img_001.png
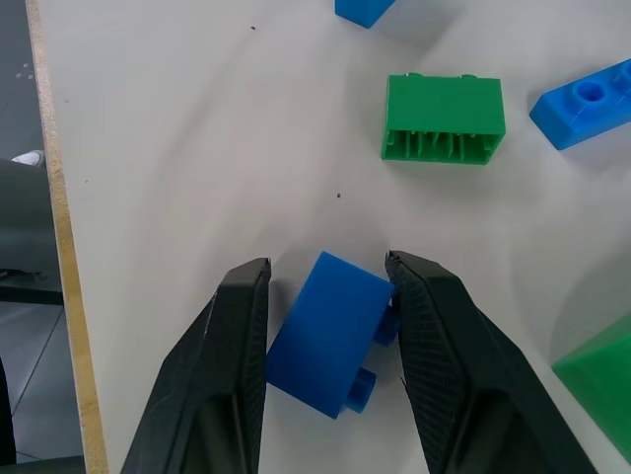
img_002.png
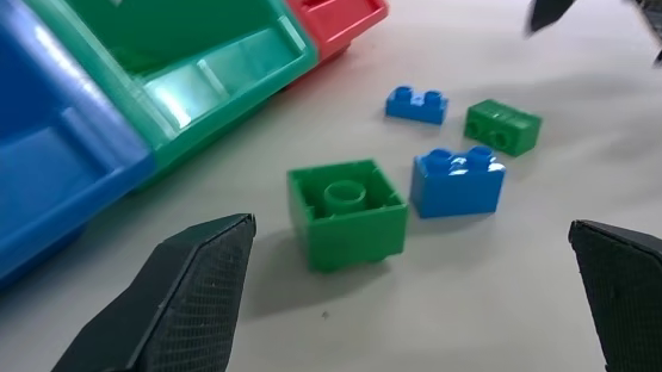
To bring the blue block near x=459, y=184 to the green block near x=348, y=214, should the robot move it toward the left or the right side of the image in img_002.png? left
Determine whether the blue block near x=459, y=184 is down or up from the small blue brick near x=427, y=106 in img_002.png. down
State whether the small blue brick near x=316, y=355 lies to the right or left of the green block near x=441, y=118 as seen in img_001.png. left
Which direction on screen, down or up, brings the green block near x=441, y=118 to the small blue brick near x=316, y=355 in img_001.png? down
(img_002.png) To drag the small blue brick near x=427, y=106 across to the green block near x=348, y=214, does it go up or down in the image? down
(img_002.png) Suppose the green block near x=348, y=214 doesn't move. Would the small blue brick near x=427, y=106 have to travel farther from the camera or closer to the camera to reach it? closer
